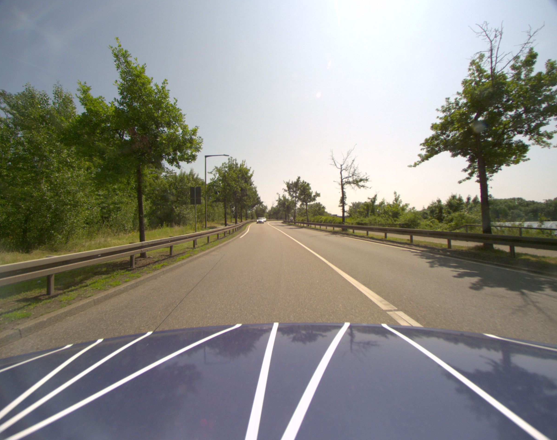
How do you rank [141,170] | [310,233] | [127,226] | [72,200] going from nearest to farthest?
[141,170], [72,200], [127,226], [310,233]

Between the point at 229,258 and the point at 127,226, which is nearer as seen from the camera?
the point at 229,258

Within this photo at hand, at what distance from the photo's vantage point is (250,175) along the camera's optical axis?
3038cm

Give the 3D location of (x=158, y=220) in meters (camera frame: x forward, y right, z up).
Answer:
(23.09, -13.31, -0.09)

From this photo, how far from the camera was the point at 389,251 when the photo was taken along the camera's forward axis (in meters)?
9.50

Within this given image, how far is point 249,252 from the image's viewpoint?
1008 centimetres

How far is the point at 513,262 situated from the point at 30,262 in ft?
51.1

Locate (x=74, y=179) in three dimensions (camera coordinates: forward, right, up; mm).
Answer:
(8868, -8706, 1743)

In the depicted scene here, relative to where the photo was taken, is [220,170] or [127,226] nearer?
[127,226]

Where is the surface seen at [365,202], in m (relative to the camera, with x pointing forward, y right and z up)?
(25.90, 10.68, 2.14)

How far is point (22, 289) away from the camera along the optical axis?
3242 mm

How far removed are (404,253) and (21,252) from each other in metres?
16.0

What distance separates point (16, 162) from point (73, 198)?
2.17 meters

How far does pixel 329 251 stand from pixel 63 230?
1216 cm

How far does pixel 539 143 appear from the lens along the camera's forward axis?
7.37m

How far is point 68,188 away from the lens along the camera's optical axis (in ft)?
29.8

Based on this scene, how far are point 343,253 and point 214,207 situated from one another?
49265 millimetres

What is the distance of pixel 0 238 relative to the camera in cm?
912

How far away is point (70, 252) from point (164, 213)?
1350 centimetres

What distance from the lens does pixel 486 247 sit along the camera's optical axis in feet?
22.2

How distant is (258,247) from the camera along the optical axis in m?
11.6

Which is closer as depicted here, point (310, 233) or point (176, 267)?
point (176, 267)

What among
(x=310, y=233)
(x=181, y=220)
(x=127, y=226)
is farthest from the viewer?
(x=181, y=220)
